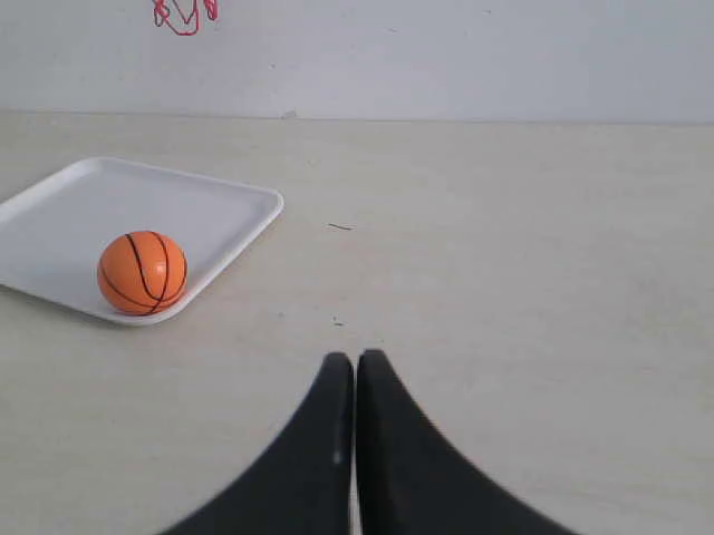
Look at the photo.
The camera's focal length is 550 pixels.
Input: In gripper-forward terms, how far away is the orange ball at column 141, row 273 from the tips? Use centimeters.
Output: 23.9 centimeters.
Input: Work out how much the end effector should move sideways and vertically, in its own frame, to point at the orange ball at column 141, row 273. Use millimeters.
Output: 140 millimeters to the left and 75 millimeters down.
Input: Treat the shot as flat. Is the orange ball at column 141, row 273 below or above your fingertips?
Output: Above.
